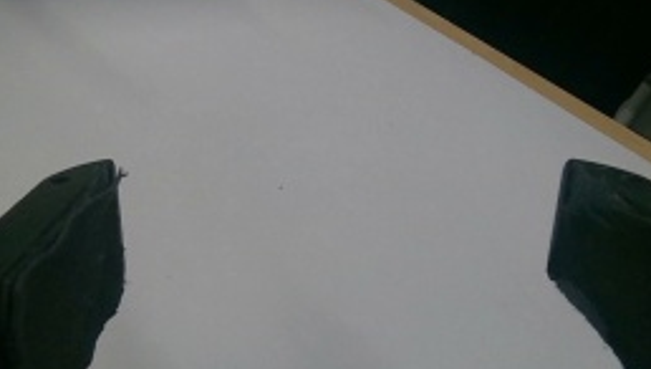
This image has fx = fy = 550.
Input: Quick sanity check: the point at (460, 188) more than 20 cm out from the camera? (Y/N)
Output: Y
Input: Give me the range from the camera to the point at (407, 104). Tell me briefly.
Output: The range from the camera to the point at (407, 104) is 37.6 cm.
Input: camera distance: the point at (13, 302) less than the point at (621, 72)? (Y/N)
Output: Y
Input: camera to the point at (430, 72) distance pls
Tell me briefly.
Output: The distance from the camera to the point at (430, 72) is 42.9 cm.
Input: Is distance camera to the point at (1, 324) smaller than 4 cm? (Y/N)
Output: N
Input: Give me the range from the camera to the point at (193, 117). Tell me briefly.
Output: Relative to the camera, the point at (193, 117) sits at a depth of 28.8 cm.
